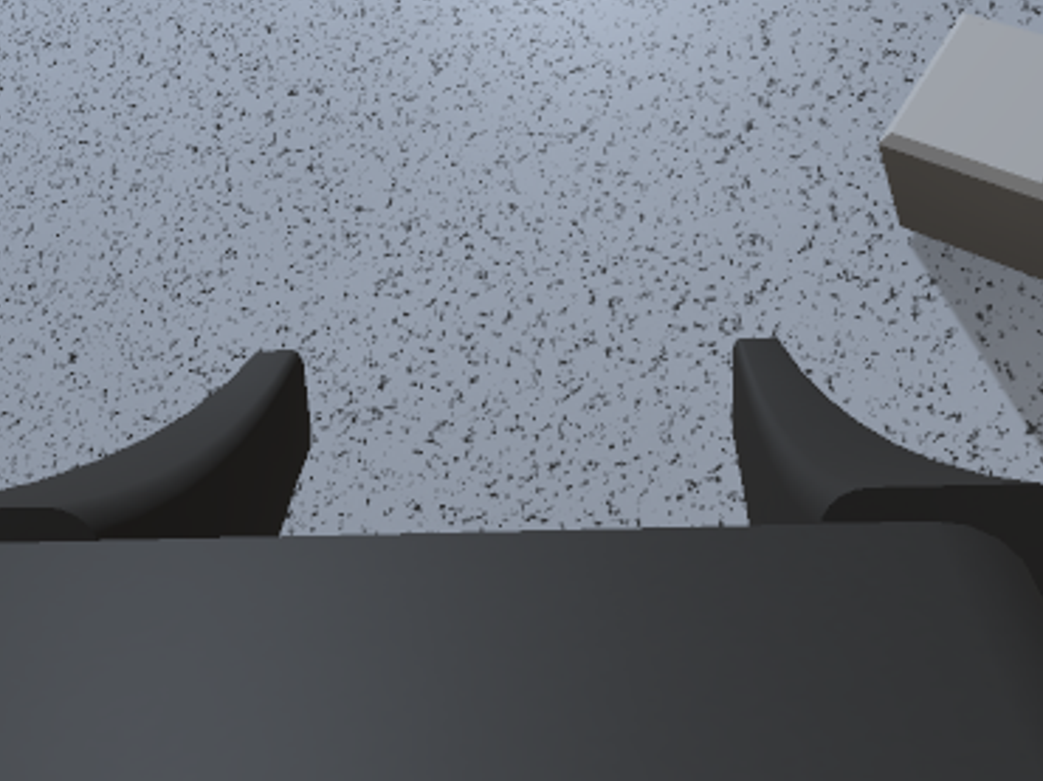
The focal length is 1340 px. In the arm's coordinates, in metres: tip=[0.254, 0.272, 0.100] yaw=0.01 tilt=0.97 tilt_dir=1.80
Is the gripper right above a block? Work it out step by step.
Block: pixel (1010, 145)
Where the gripper would land if lowered straight down: (643, 537)
Gap right in the image ≈ 0.055 m
Gap up in the image ≈ 0.034 m
Image right, in the arm's axes = (cos(yaw), sin(yaw)) = (cos(0.01), sin(0.01)) = (1.000, 0.010)
Image up, in the arm's axes = (-sin(yaw), cos(yaw)) = (-0.010, 1.000)
Move = gap right * image right + gap up * image up = 0.055 * (1.000, 0.010) + 0.034 * (-0.010, 1.000) = (0.055, 0.035) m
New position = tip + move = (0.254, 0.272) + (0.055, 0.035) = (0.309, 0.307) m
Length of the move = sqrt(0.055^2 + 0.035^2) = 0.065 m
Lined up (within 0.02 m)? 0.065 >= 0.02, so no
